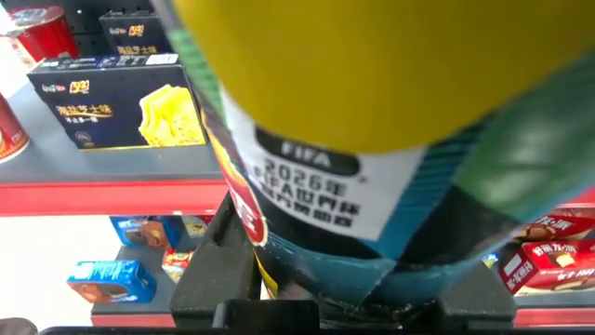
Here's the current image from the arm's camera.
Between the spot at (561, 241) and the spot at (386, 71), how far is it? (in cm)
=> approximately 79.0 centimeters
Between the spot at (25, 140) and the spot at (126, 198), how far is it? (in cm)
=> approximately 15.2 centimeters
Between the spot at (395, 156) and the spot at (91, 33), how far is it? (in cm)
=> approximately 61.0 centimeters
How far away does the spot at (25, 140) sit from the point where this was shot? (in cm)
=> approximately 36.2 centimeters
